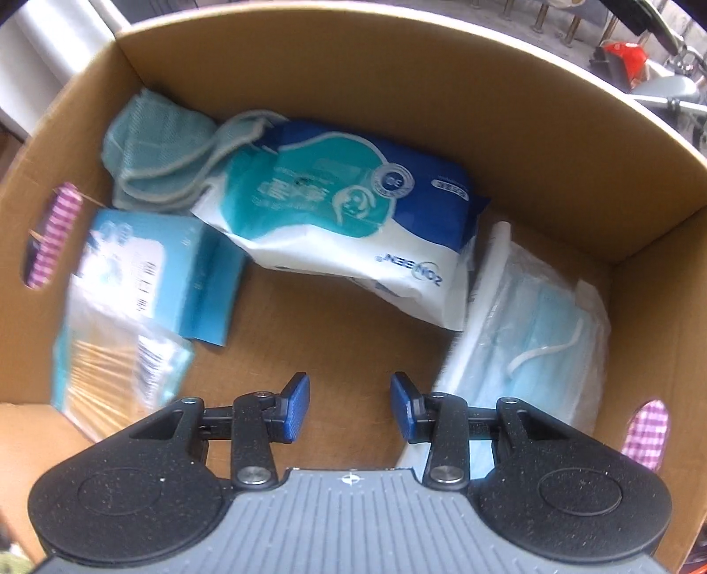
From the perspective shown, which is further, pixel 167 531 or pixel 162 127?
pixel 162 127

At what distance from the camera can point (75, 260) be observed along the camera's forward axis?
18.0 cm

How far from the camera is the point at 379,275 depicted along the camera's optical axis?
14.6 cm

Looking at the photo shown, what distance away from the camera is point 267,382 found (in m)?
0.17

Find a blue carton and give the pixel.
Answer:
(155, 274)

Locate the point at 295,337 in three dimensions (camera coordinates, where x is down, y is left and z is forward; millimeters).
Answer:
(20, 30, 176)

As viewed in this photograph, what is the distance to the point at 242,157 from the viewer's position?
169 mm

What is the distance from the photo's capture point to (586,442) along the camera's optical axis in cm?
6.0

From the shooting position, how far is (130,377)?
16.5 cm

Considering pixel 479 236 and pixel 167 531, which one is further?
pixel 479 236

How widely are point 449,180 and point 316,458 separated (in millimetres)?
160

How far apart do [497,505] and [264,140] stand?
19.5 centimetres

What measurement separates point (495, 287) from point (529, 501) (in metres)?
0.13

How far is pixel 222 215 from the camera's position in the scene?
15.8 cm

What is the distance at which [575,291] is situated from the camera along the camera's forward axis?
6.12 inches

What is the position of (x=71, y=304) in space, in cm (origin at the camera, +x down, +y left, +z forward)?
(0.3, 20.2, 17.4)

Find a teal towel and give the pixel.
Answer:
[164, 150]

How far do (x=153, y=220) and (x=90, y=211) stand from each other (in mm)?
74

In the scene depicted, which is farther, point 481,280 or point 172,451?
point 481,280
